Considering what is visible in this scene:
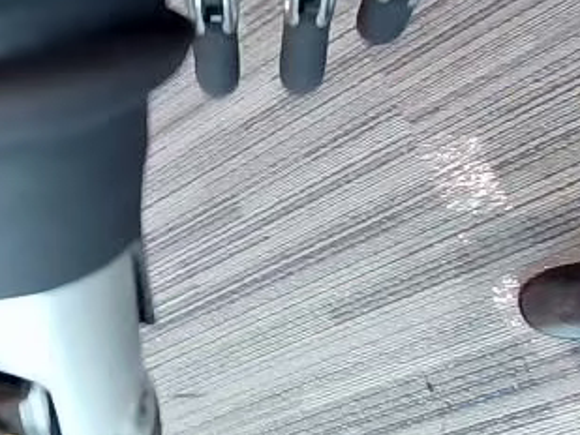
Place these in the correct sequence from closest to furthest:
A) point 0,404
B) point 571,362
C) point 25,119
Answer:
1. point 25,119
2. point 0,404
3. point 571,362

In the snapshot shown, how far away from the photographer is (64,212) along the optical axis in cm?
6.7

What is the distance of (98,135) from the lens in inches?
2.43

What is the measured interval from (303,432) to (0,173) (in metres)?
0.626

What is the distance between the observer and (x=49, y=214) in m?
0.066

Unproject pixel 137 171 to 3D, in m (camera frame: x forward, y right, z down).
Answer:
(0.074, -0.020, -0.006)

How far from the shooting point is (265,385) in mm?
651

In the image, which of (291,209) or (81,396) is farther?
(291,209)

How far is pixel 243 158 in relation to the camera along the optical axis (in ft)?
2.162

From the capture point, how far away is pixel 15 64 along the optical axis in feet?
0.159

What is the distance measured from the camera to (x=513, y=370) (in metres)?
0.573

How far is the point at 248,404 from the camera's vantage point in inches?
25.91

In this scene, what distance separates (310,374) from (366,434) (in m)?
0.080

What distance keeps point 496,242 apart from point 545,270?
4.7 cm

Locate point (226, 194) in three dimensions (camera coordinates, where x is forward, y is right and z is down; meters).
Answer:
(0.665, -0.076, -0.028)

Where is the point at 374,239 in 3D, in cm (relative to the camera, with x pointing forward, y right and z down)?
(61.0, 8.6, 2.2)

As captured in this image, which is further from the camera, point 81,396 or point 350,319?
point 350,319

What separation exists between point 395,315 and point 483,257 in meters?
0.103

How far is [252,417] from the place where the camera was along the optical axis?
657 mm

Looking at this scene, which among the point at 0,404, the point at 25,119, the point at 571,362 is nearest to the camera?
the point at 25,119

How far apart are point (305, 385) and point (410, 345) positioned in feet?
0.402

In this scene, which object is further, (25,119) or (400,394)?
(400,394)

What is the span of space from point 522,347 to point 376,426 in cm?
16.4
